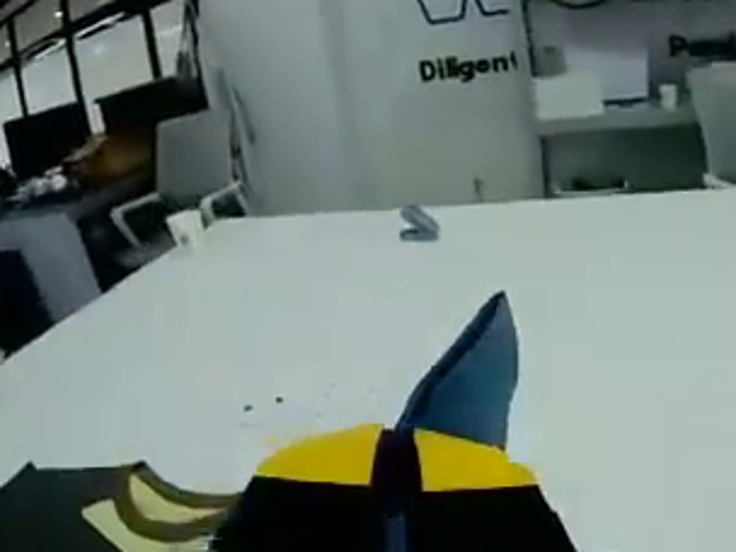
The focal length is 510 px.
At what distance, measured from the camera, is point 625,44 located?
2.056m

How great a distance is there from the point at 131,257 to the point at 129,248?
151 millimetres

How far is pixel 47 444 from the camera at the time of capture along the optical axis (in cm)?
47.8

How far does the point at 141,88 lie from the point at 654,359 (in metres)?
3.806

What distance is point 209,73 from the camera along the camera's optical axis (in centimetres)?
238.6

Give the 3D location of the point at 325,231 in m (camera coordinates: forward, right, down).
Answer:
(0.982, -0.081, -0.085)

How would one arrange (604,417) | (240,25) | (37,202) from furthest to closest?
(240,25)
(37,202)
(604,417)

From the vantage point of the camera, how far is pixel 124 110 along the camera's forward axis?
11.244 feet

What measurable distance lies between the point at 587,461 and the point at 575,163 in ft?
7.199

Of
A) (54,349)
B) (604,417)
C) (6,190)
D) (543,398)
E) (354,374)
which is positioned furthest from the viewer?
(6,190)

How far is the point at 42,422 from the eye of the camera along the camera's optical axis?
51.7 cm

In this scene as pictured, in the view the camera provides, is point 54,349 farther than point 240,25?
No

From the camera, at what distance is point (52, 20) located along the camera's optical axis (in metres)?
3.673

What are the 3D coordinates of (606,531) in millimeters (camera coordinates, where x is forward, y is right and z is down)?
(297, 161, 184)

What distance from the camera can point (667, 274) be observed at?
1.885 feet

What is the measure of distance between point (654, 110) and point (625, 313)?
1474 mm

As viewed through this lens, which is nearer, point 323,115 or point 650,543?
point 650,543

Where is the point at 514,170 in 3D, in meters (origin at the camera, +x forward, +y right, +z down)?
(2.528, 0.758, -0.532)

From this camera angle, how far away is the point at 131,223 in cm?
221.5

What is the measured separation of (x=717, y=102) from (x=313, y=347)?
1.544 metres

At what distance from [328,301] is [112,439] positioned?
1.137ft

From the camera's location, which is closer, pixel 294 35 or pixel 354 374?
pixel 354 374

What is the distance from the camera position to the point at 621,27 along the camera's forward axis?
79.88 inches
